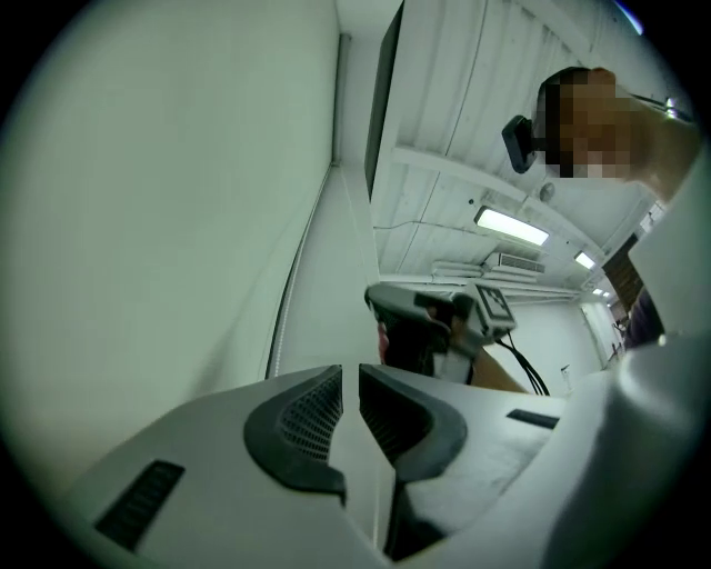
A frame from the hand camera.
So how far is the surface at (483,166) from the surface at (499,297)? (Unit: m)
Roughly 1.794 m.
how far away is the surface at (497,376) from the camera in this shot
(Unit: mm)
Roughly 158 mm.
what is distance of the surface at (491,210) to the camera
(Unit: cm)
Roughly 119.6 cm.
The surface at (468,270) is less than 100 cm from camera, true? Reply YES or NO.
NO.
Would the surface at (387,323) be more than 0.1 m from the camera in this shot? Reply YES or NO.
YES.
